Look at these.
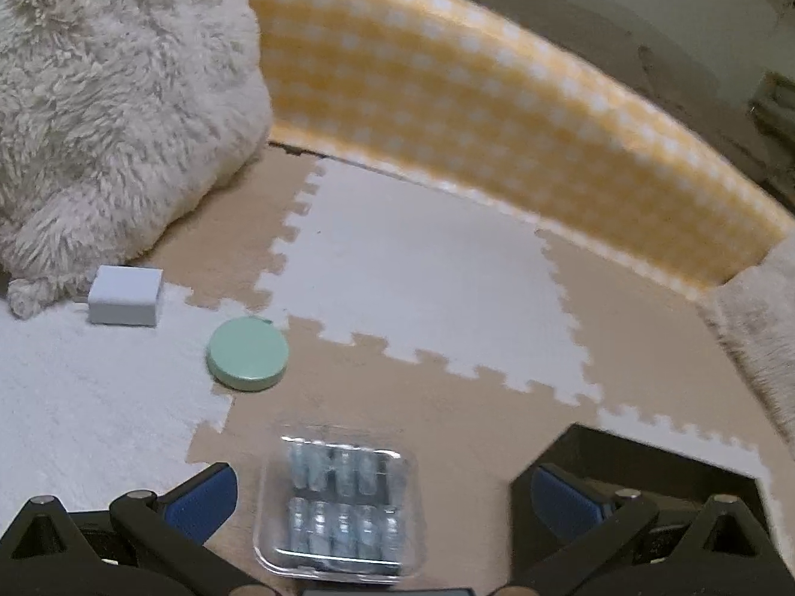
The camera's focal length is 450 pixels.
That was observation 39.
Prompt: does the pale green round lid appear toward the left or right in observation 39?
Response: left

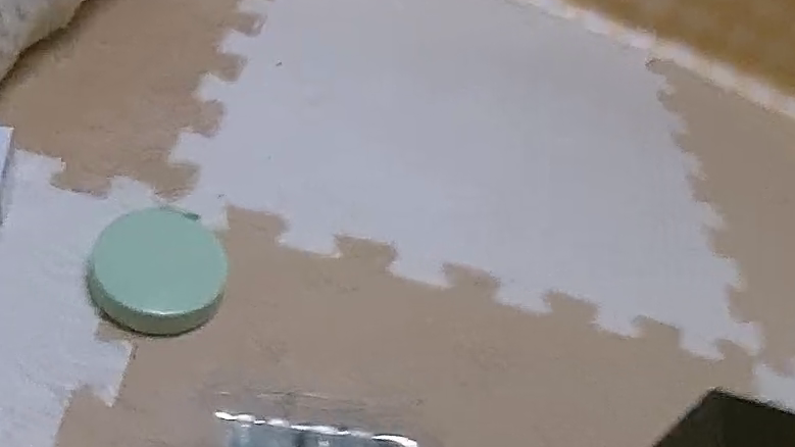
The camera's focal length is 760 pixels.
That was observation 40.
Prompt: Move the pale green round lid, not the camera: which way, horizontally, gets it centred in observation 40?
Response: right

